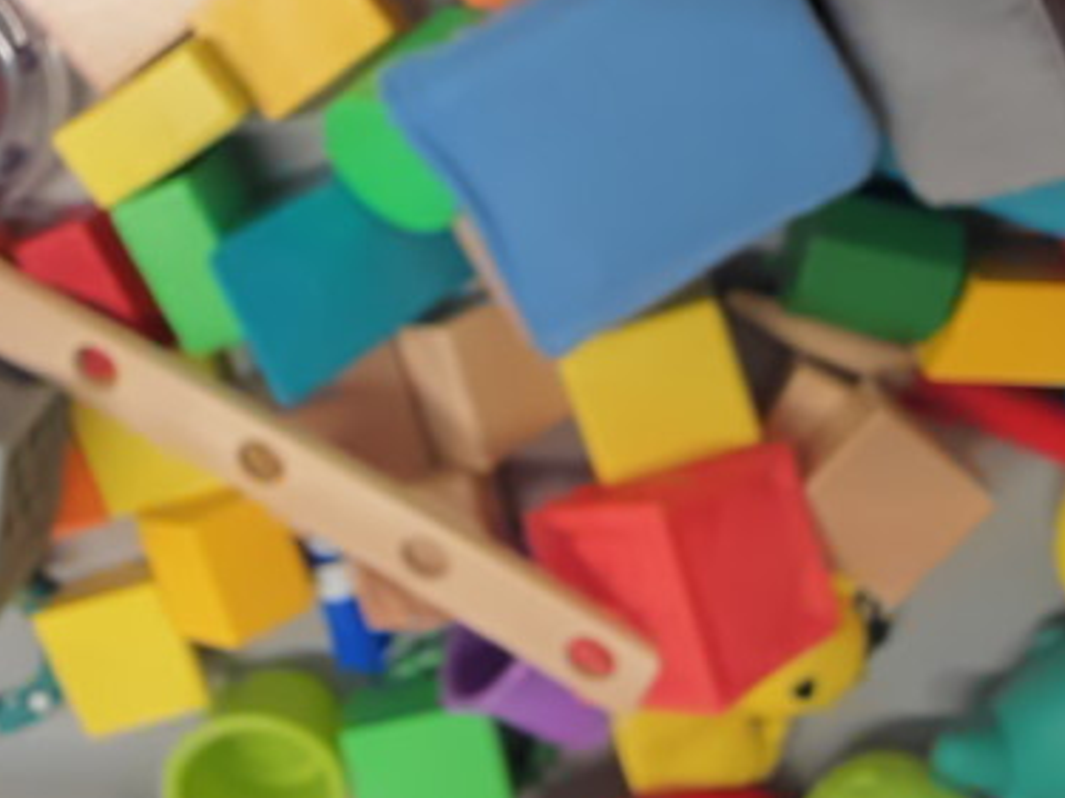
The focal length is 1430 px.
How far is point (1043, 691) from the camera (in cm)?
42.3
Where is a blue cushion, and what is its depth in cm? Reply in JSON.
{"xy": [629, 115], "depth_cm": 33.1}
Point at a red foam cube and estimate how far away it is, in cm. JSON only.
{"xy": [700, 563], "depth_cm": 36.9}
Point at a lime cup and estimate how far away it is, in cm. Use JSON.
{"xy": [257, 785], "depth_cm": 46.1}
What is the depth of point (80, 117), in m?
0.368
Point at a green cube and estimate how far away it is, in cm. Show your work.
Pixel: (424, 776)
Endpoints: (347, 775), (502, 740)
Size in the image = √((502 − 347)² + (775 − 740)²) = 159 px
Actual size ≈ 4.8 cm
Depth = focal length × actual size ÷ size in the image = 1430 × 4.8 ÷ 159 = 43.2 cm
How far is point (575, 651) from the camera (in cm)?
37.8
